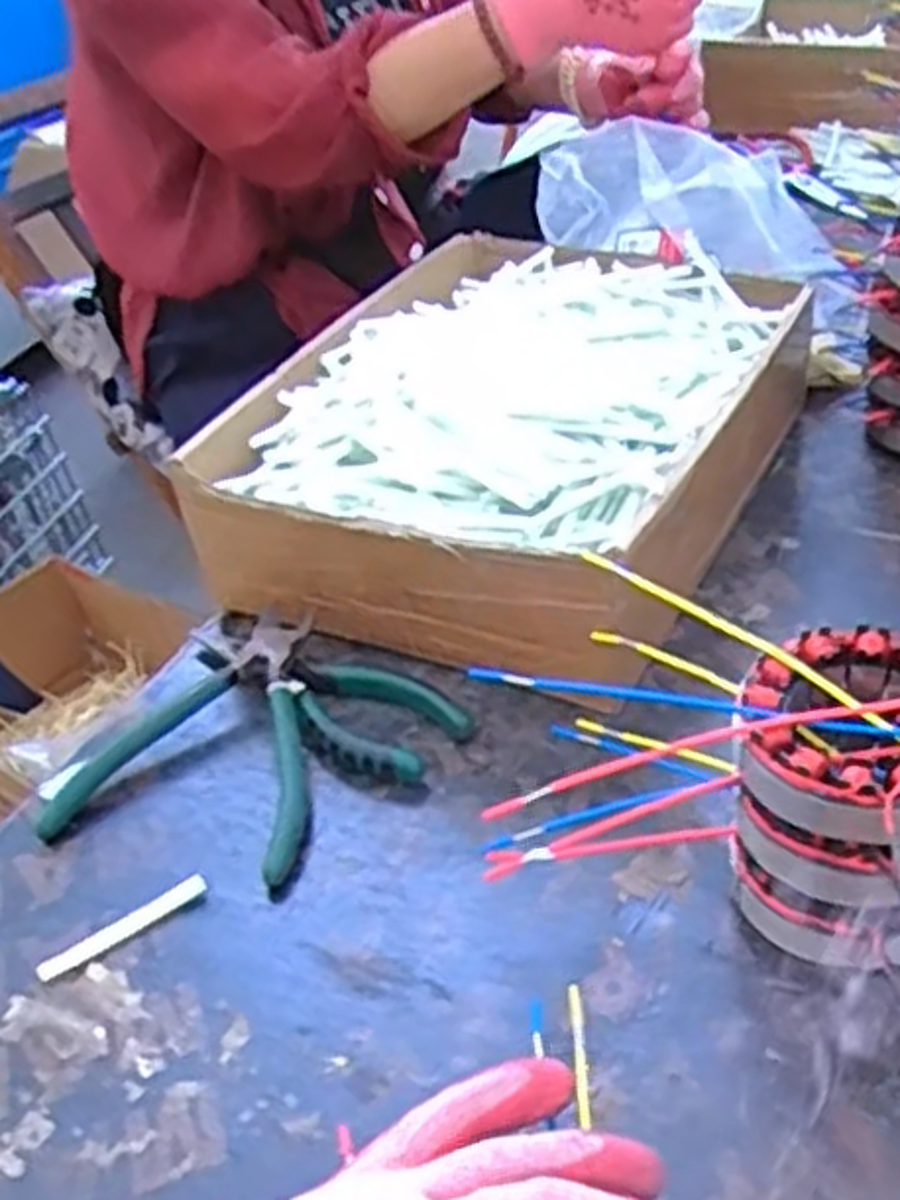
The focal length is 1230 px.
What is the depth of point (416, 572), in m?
0.637
